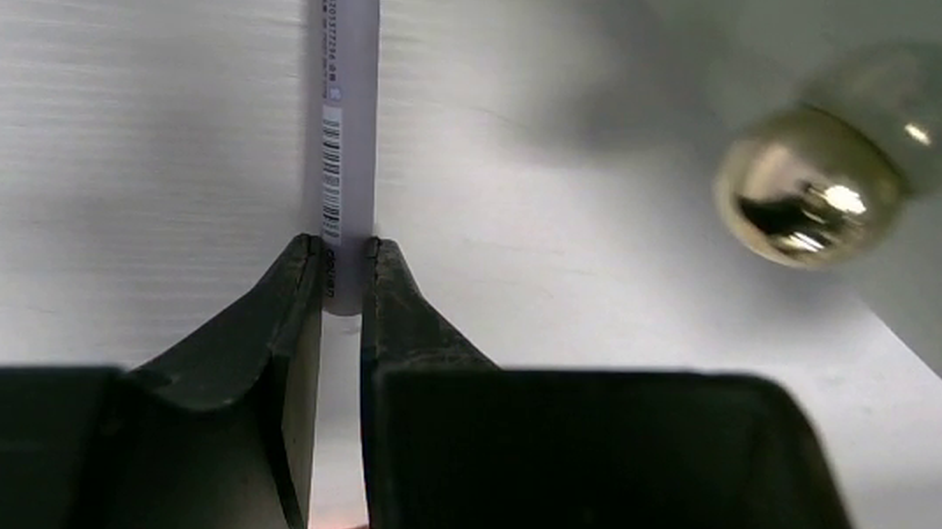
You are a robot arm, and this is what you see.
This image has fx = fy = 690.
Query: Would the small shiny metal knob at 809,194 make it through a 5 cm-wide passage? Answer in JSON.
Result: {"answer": true}
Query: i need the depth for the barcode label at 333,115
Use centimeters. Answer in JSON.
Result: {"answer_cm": 13}
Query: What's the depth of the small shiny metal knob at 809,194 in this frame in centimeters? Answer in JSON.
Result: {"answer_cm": 9}
